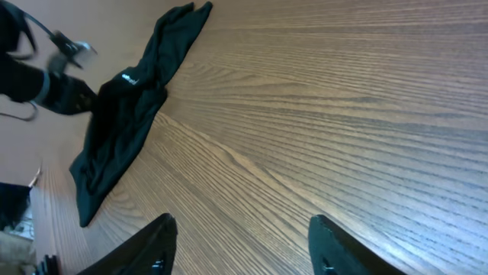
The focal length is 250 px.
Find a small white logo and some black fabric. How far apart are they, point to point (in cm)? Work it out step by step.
Small white logo: at (126, 76), depth ≈ 56.3 cm
Black fabric: at (133, 94), depth ≈ 52.1 cm
Gap across the image ≈ 5.8 cm
Depth gap = 56.3 - 52.1 = 4.2 cm
Total distance = √(gap across the image² + depth gap²) = √(5.8² + 4.2²) = 7.2 cm
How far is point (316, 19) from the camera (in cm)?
36.3
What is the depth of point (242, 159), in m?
0.331
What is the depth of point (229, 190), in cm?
32.0
